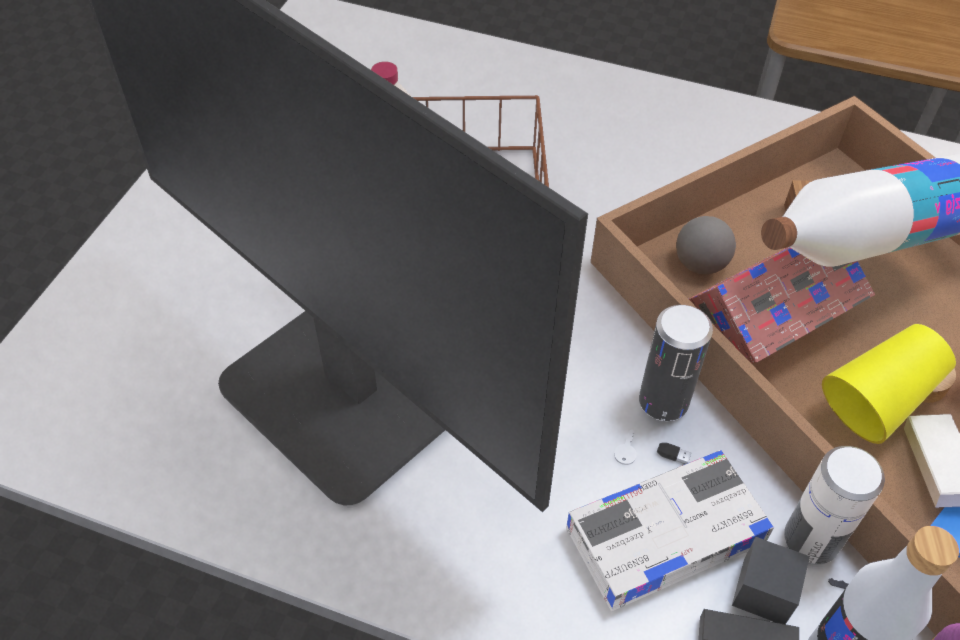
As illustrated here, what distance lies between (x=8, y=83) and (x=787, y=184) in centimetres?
204.2

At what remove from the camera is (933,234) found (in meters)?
1.024

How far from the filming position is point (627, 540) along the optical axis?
90.2 cm

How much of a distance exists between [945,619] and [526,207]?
58.2cm

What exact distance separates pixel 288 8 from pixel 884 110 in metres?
1.613

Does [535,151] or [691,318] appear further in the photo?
[535,151]

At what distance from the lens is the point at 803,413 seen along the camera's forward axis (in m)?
1.026

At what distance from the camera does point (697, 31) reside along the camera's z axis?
103.46 inches

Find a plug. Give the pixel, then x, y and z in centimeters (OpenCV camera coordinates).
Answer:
[673,452], at (19.5, 13.3, 99.0)

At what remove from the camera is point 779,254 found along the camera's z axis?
1.026 m

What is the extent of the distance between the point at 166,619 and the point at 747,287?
113.5 centimetres

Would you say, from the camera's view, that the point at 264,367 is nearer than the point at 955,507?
No

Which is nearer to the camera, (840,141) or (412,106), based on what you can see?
(412,106)

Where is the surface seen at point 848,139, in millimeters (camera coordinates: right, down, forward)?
(470, -230, 1256)

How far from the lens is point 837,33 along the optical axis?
186.7cm

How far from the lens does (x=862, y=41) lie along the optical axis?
1852 mm

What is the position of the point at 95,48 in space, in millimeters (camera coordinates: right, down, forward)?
(-1001, -707, 2562)

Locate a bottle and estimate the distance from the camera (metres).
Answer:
(892, 592), 0.728 metres

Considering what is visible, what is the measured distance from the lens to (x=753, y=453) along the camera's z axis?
99.9 cm
